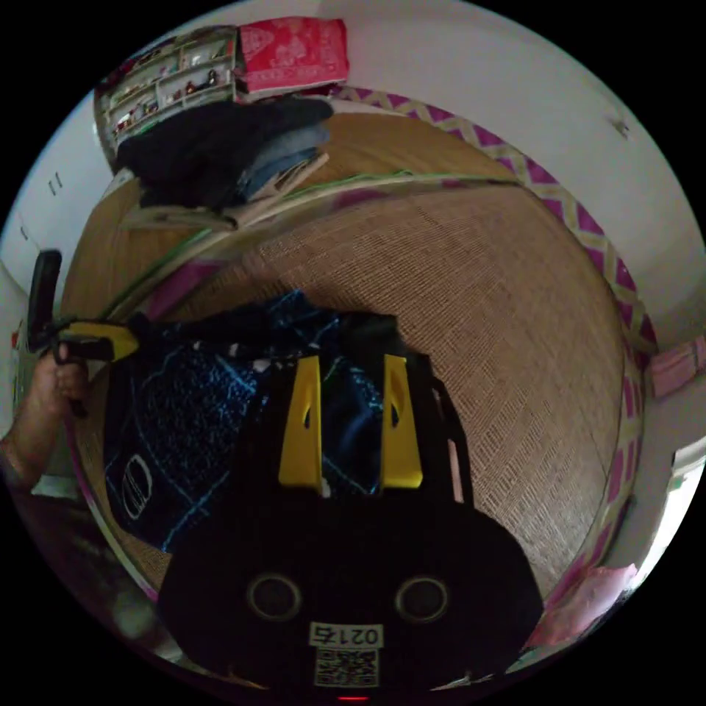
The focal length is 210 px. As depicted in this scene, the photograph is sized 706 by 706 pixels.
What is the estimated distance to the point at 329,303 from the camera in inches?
10.01

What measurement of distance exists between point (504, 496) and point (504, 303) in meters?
0.32

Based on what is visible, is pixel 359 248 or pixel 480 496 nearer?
pixel 480 496

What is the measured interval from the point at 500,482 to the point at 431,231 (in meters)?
0.43

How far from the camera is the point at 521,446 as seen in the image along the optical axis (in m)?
0.23

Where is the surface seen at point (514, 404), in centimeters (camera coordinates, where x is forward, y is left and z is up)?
(24.7, -24.5, -6.8)

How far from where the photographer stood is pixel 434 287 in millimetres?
287

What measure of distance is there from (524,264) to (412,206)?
307 millimetres

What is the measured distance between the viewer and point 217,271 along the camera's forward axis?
249 mm

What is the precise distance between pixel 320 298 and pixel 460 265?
0.26 m

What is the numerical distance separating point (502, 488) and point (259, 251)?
0.49m

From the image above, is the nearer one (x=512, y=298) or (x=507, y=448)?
(x=507, y=448)

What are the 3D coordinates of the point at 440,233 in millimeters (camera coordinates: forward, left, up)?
(335, -174, 240)

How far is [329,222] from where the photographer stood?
0.30 metres

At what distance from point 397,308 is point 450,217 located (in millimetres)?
307

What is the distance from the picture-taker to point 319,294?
25.6cm

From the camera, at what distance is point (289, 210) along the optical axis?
30.2 centimetres

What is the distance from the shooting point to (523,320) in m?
0.30

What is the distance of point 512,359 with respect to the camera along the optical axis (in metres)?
0.27

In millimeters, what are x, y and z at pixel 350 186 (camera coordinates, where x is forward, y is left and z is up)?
(347, -1, 360)
